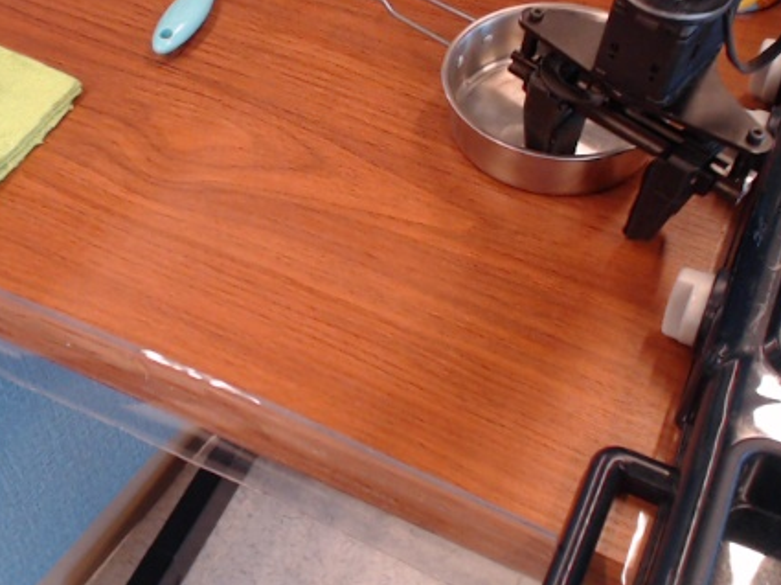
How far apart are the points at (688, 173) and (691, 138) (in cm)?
1.3
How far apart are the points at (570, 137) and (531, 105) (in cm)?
3.4
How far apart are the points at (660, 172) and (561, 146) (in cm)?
5.9
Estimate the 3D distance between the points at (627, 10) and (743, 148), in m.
0.07
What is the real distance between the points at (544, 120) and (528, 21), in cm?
4.0
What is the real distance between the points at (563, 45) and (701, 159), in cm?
6.4
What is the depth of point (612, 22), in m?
0.39
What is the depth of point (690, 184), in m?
0.40
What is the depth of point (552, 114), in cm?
42.9
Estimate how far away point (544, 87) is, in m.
0.42
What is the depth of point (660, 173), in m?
0.41
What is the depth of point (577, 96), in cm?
42.8
